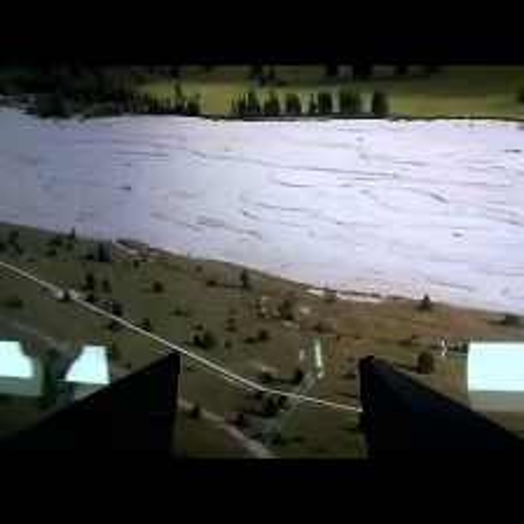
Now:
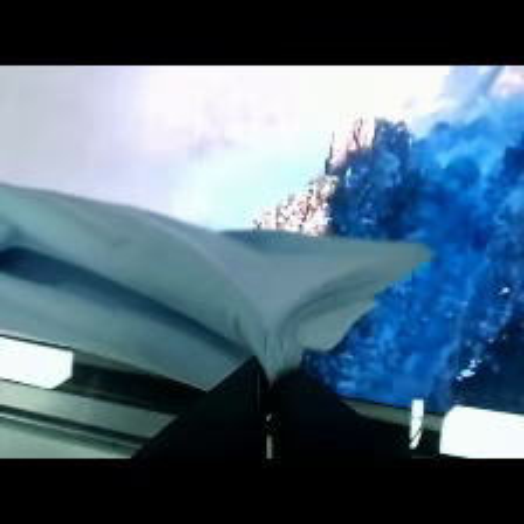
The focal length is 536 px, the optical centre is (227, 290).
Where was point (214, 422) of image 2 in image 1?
on the gripper
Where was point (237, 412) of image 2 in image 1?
on the gripper
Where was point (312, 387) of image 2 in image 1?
on the gripper
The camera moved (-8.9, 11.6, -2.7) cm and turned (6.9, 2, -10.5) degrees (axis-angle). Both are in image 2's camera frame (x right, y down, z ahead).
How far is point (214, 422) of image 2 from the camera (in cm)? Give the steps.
In image 1: it moves with the camera, so can't triangulate
Depth by eye ~ 11.5 cm
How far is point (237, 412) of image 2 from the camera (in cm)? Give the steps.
In image 1: it moves with the camera, so can't triangulate
Depth by eye ~ 12.1 cm
